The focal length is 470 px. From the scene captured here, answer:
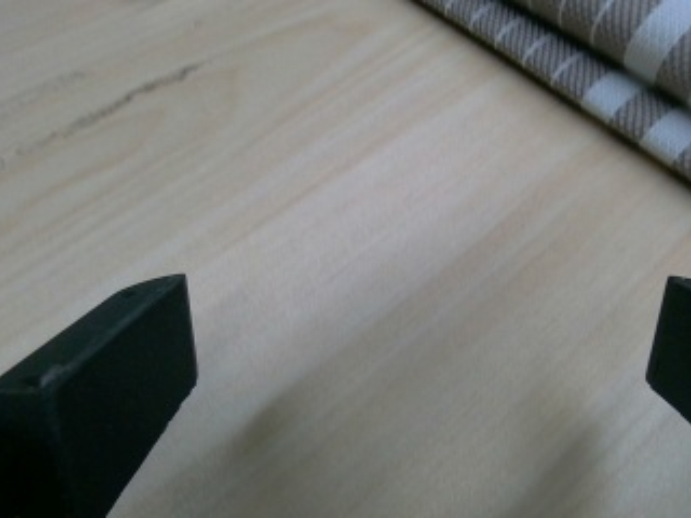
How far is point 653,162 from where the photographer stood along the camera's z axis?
143mm

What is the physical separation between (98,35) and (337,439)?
180 mm

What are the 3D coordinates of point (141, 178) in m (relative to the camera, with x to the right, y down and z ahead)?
(-0.064, -0.026, 0.153)

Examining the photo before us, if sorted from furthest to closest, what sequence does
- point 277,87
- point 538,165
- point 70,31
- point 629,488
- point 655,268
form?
point 70,31 → point 277,87 → point 538,165 → point 655,268 → point 629,488

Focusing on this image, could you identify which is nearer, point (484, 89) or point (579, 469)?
point (579, 469)

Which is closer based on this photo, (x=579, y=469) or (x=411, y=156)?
(x=579, y=469)

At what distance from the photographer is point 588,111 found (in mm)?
149

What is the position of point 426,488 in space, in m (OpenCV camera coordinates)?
(0.018, 0.052, 0.104)

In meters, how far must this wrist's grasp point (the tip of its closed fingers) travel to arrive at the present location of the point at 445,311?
0.016

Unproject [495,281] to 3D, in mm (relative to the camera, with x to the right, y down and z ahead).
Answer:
(42, 6, 128)

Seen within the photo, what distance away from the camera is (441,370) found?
0.117m

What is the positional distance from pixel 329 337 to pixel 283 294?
0.018 metres

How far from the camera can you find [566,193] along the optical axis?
0.140m

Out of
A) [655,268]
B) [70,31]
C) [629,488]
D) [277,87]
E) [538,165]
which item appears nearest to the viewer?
[629,488]

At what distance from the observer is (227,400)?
0.117 meters

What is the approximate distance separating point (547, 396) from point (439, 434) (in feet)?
0.094

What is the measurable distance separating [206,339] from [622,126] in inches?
5.53

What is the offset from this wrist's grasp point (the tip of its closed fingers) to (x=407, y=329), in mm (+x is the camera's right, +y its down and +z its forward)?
(-2, 11, 10)

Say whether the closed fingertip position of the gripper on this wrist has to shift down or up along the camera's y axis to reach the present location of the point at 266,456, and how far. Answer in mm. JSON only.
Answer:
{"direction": "down", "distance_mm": 38}

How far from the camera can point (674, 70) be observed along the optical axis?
128 mm

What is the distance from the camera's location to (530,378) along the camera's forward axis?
0.375 feet

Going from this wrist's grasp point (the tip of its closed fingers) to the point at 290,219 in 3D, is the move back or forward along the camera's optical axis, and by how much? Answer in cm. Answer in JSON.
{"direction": "forward", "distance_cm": 3.0}

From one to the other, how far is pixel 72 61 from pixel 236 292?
12.3 cm

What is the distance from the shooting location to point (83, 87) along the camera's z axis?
0.176 metres

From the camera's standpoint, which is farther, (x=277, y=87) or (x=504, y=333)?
(x=277, y=87)

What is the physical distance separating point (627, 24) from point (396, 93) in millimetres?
74

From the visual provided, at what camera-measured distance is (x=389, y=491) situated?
0.105m
